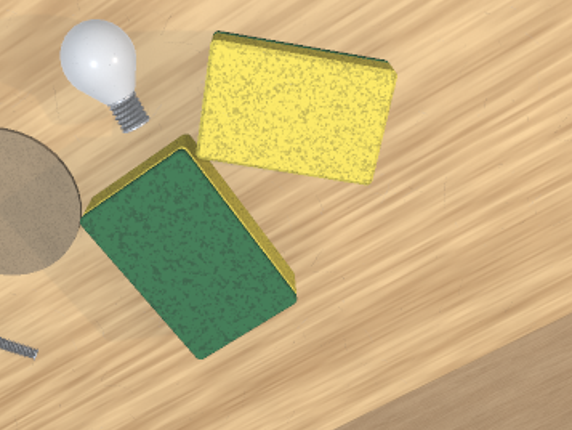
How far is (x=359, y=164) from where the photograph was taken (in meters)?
0.419

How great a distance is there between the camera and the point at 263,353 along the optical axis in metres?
0.498

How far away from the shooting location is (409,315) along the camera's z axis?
490 mm

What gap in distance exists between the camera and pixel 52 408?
50.9 centimetres

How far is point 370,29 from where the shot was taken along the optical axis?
0.422 m

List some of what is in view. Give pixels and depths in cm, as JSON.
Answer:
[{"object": "bulb", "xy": [104, 69], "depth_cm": 38.9}, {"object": "coaster", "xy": [0, 201], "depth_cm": 44.8}, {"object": "sponge", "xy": [294, 108], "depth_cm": 40.7}]

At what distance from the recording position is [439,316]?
1.611 feet

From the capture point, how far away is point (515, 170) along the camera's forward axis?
1.494 ft

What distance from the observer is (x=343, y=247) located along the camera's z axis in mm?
471
